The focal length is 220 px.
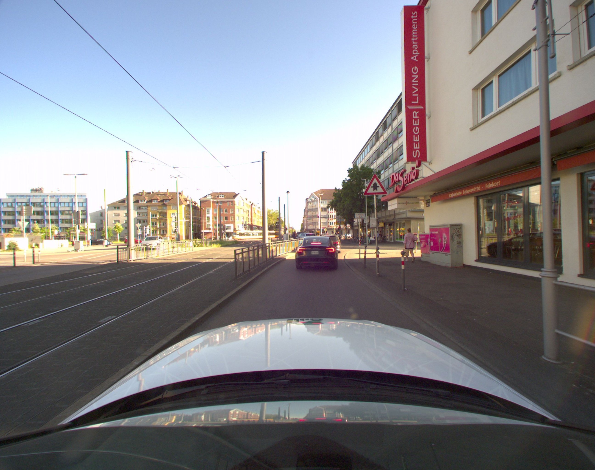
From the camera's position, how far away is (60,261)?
14.8 meters

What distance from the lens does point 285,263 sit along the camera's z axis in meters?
11.5

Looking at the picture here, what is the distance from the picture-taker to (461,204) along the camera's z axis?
351 inches

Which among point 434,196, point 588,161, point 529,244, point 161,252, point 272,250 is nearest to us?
point 588,161

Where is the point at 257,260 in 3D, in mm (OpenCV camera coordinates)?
(-1938, 1158, 9800)

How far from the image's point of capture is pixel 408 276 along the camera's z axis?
7370 millimetres

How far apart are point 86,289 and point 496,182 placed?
487 inches

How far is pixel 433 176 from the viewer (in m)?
8.03

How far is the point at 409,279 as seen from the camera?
22.8ft

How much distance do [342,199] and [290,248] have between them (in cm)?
2003

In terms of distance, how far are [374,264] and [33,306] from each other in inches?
418

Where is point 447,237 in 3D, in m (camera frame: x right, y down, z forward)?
(5.91, 0.15, 9.04)

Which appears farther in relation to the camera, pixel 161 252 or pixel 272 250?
pixel 161 252

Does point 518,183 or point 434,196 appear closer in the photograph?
point 518,183

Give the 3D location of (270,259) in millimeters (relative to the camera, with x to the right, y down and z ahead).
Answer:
(-1774, 1427, 12576)

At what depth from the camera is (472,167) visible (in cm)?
672

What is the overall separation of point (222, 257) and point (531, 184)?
46.2 feet

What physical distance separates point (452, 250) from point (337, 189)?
1570 inches

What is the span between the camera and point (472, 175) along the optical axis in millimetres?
7590

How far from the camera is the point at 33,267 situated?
12.1 metres

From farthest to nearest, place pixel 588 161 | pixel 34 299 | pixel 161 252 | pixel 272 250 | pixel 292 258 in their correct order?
pixel 161 252 → pixel 292 258 → pixel 272 250 → pixel 34 299 → pixel 588 161

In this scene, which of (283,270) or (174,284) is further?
(283,270)

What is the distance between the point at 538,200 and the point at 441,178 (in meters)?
5.83
